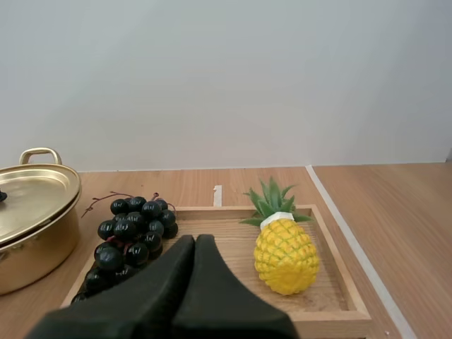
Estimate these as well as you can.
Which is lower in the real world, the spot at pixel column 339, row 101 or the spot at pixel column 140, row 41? The spot at pixel column 339, row 101
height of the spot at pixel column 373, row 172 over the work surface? 0.0 cm
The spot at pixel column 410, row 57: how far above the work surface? 18.4 cm
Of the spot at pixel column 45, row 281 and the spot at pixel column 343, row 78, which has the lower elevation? The spot at pixel column 45, row 281
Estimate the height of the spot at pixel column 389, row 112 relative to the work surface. 9.9 cm
